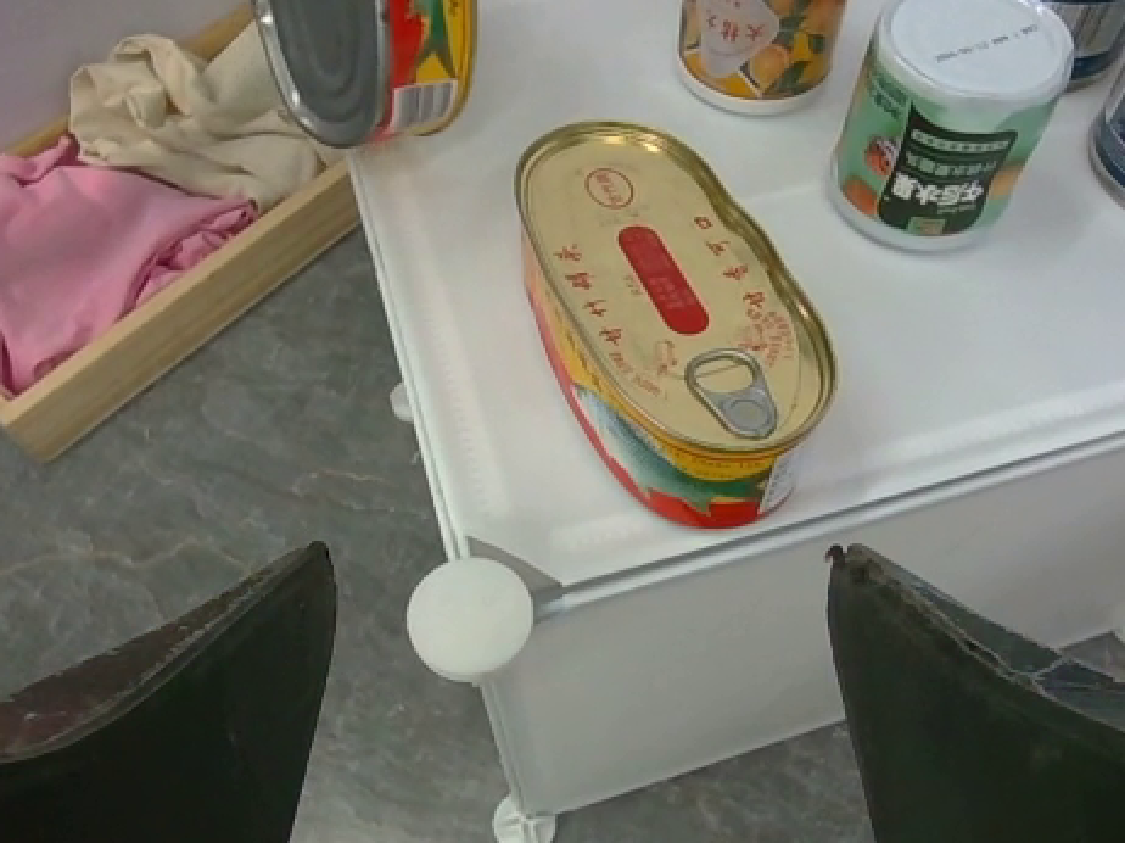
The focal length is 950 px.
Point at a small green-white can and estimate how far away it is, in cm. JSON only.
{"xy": [965, 71], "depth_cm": 30.5}
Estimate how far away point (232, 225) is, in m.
0.71
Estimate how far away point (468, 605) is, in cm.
27.0
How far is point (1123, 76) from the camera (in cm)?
35.6
